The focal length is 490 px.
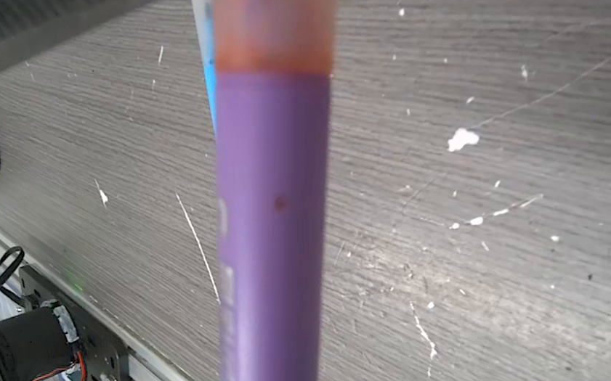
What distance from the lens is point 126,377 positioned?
1.283 ft

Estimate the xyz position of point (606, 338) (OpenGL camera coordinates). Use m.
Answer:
(0.100, -0.047, -0.166)

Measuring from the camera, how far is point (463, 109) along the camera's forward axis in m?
0.188

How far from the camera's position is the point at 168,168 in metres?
0.310

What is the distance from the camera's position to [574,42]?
16.5 centimetres

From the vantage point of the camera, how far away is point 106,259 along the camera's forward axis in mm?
387

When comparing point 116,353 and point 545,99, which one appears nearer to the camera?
point 545,99

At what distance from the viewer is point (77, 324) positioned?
1.393ft

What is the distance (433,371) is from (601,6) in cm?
13.5

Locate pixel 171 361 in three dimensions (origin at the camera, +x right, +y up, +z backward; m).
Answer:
(-0.104, -0.122, -0.351)

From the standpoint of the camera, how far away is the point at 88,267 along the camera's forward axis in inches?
16.13

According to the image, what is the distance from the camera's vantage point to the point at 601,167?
0.163 metres

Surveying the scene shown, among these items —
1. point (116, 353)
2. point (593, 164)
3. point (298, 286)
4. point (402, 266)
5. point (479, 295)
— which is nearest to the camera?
point (298, 286)

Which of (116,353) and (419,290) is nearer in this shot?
(419,290)

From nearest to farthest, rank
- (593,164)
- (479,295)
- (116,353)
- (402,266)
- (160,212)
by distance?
(593,164)
(479,295)
(402,266)
(160,212)
(116,353)

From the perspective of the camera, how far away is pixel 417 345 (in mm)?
212

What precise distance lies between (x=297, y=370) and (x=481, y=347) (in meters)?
0.151

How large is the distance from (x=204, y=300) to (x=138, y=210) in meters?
0.083

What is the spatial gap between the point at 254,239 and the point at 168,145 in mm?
259

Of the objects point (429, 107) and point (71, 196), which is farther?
point (71, 196)

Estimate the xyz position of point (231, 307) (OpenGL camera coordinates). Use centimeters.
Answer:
(-1.0, -1.5, -6.3)

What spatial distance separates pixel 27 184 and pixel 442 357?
42.7cm

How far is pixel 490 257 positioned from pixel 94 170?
0.300 m
